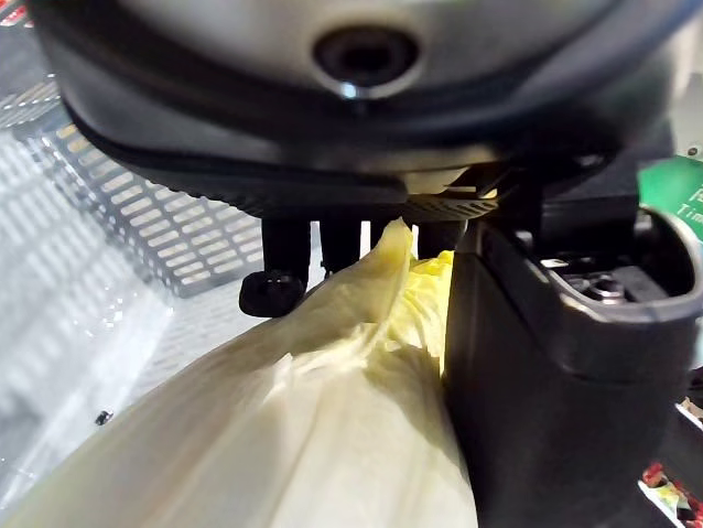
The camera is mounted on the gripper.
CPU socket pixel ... Not in view.
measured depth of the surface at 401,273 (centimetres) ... 9.9
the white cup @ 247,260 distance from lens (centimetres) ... Can't see any white cup.
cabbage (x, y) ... 331,418
